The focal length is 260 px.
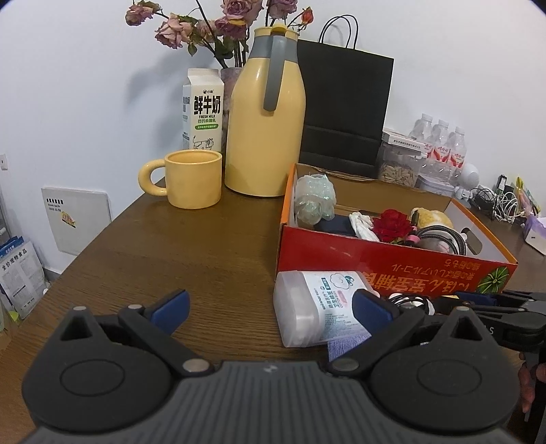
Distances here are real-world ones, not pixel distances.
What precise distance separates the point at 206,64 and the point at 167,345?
2.292 ft

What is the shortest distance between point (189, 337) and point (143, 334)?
0.140m

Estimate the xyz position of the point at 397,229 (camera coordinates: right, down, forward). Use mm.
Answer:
(170, 2, 315)

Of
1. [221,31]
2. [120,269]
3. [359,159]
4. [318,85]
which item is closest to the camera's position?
[120,269]

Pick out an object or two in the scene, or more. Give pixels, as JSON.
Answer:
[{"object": "clear plastic jar", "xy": [314, 307]}]

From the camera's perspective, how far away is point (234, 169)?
1.476ft

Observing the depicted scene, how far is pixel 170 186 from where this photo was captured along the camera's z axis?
1.247ft

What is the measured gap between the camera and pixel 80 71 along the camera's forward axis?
1.802 ft

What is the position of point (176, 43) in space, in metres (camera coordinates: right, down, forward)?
(-0.176, -0.342, 0.359)

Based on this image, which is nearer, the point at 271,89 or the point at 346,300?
the point at 346,300

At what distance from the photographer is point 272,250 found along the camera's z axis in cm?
32.1

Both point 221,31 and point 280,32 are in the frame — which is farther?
point 221,31

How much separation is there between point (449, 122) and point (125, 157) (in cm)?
101.1

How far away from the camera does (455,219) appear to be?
1.262ft

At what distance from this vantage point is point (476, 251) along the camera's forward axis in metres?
0.308

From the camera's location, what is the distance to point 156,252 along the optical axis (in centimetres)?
29.0

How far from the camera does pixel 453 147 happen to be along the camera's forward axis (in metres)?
0.573

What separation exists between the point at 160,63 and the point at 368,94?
55.7 centimetres
